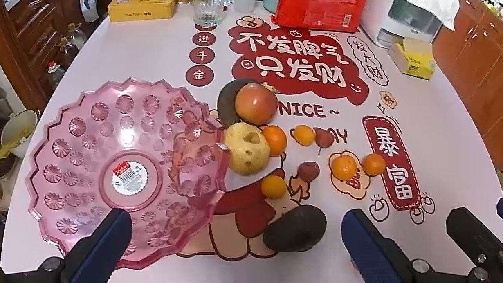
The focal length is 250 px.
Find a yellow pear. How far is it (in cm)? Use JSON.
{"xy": [247, 149], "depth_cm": 32.7}
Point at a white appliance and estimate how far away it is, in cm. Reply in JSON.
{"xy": [399, 6], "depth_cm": 53.0}
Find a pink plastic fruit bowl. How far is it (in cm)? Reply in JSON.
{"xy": [113, 165], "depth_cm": 34.8}
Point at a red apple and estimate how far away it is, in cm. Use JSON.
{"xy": [256, 103], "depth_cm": 38.4}
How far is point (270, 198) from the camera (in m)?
0.35
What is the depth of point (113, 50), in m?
0.51
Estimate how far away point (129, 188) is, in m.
0.33
